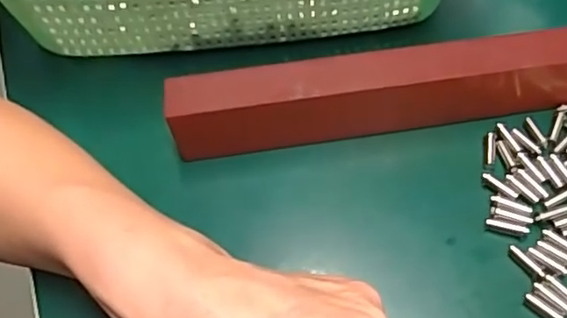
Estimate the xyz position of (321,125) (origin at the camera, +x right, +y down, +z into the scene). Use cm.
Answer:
(2.2, -1.7, 32.5)

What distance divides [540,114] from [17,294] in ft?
2.67

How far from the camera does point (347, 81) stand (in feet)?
1.02

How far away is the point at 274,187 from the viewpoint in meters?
0.32

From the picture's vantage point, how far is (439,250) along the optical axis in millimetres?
286

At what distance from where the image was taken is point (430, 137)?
0.33 meters

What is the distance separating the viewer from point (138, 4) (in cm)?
33.8

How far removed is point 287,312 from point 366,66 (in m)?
0.15

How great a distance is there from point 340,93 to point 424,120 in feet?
0.18

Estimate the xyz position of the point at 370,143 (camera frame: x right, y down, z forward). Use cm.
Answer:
(5.0, -0.9, 33.4)

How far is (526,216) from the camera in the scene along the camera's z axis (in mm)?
287

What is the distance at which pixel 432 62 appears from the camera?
31.2cm

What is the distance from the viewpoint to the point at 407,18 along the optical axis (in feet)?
1.21

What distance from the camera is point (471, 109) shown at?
0.33 meters

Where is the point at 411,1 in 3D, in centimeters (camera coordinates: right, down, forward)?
(7.6, -9.2, 35.3)

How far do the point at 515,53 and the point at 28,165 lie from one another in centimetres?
23.7

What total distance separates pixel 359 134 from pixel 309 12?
7.6 cm

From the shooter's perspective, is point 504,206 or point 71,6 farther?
point 71,6

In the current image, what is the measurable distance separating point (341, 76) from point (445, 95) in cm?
5.6
